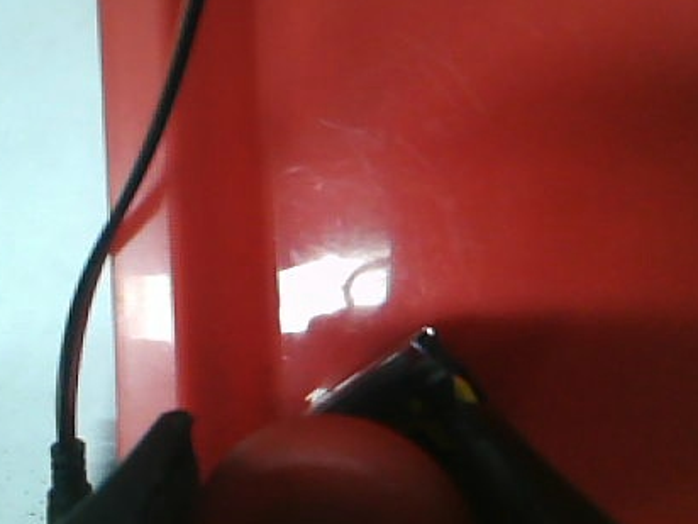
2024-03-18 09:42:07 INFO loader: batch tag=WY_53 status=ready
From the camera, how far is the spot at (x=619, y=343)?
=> 174 mm
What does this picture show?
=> A shiny red surface like a tray, with a black cable down the left side and a dark glossy object and a blurry rounded red shape near the bottom.
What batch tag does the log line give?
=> The batch tag is WY_53.
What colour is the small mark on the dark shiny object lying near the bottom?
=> Yellow
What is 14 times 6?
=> 14 times 6 is 84.
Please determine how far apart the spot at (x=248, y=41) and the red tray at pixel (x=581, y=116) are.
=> 71 mm
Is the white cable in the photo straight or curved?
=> The cable is black, and curved.
